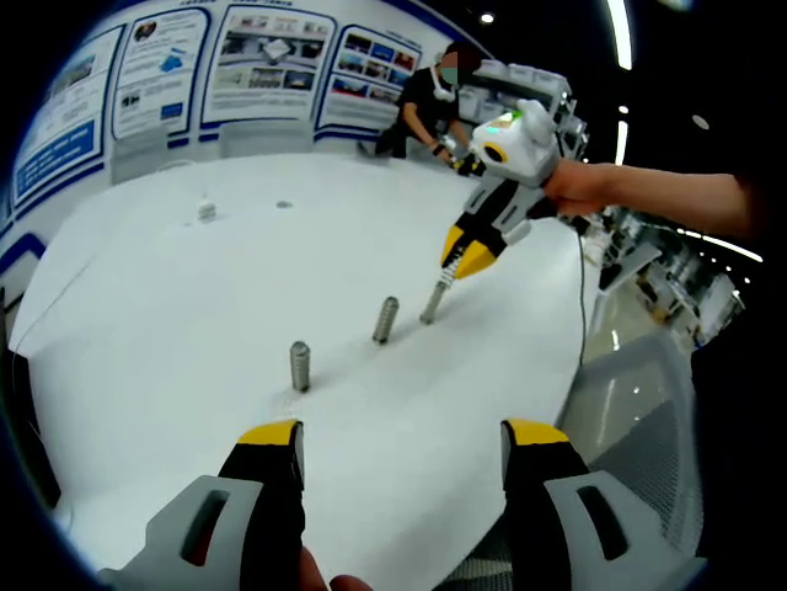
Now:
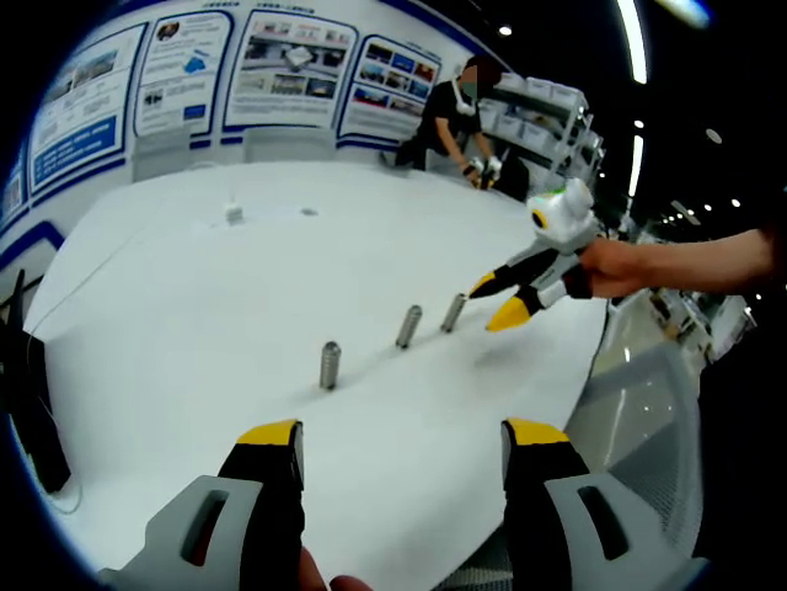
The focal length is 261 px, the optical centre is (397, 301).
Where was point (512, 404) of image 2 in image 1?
[500, 395]
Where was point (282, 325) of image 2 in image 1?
[254, 325]
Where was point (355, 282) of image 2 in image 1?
[331, 275]
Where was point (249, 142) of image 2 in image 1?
[226, 138]
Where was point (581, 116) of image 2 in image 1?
[564, 101]
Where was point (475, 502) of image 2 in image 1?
[463, 503]
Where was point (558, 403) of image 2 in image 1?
[548, 393]
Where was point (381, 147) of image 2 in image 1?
[361, 137]
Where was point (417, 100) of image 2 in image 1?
[397, 89]
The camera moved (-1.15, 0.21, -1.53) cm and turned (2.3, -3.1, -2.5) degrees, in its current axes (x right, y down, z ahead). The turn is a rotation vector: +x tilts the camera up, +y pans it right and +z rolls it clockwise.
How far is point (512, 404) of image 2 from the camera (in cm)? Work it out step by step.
Same point in image 1: (500, 395)
Lens distortion: too large to triangulate
Depth by eye ≈ 26.8 cm
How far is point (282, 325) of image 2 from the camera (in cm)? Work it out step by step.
Same point in image 1: (254, 325)
Lens distortion: too large to triangulate
Depth by eye ≈ 27.4 cm
